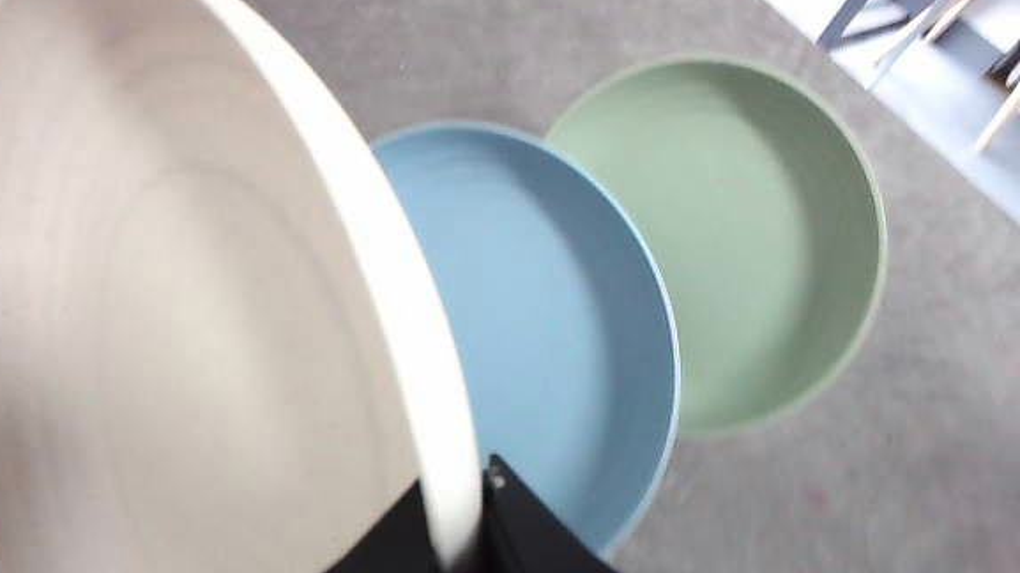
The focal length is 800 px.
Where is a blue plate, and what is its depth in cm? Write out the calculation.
Pixel: (550, 285)
Edges: (487, 125), (628, 531)
Size in the image = sqrt((628 - 487)**2 + (531 - 125)**2) = 430 px
Actual size ~ 16.5 cm
Depth = focal length * actual size / size in the image = 800 * 16.5 / 430 = 30.7 cm
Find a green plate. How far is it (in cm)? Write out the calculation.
Pixel: (746, 188)
Edges: (666, 62), (816, 390)
Size in the image = sqrt((816 - 666)**2 + (390 - 62)**2) = 361 px
Actual size ~ 17.8 cm
Depth = focal length * actual size / size in the image = 800 * 17.8 / 361 = 39.4 cm
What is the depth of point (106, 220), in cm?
20.0
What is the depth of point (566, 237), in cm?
31.6
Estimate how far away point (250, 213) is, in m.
0.168
